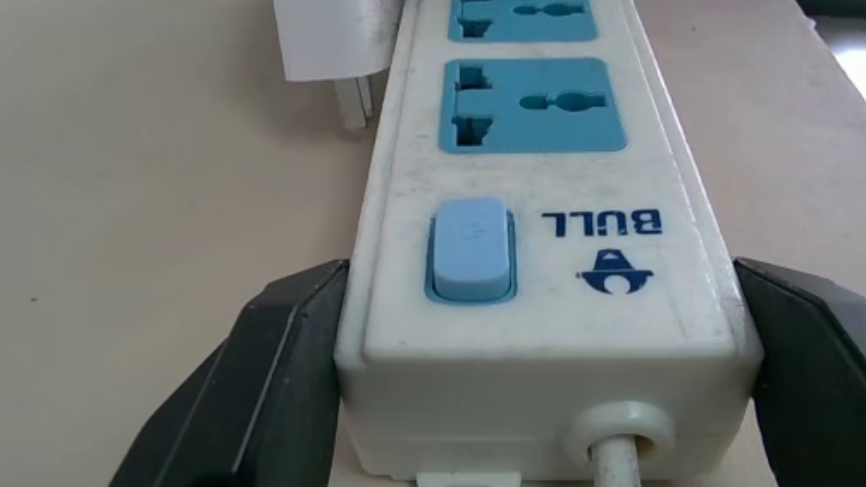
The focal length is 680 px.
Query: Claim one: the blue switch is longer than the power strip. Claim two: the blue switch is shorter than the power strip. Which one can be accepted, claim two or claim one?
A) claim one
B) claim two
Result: B) claim two
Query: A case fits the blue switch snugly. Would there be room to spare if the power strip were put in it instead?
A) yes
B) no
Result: B) no
